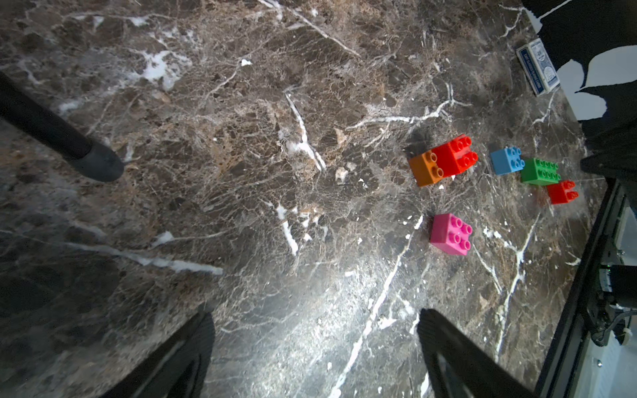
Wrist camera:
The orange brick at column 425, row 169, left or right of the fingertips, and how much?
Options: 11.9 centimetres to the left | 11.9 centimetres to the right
11.9 centimetres to the right
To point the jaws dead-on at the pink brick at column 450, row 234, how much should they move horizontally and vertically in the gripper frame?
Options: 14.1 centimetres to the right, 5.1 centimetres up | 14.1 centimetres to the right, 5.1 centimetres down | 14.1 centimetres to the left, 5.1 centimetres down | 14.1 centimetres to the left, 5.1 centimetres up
14.1 centimetres to the right, 5.1 centimetres down
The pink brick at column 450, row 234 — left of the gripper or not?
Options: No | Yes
No
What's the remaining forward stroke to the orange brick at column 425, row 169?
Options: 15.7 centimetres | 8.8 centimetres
15.7 centimetres
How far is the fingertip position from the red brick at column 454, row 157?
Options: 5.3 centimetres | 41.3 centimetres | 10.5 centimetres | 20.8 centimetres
20.8 centimetres
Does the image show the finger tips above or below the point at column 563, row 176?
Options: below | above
below
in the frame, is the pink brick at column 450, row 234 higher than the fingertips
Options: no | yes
yes
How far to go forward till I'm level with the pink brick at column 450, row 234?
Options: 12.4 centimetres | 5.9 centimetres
12.4 centimetres
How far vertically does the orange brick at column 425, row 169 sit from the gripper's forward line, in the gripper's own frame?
0.3 centimetres up
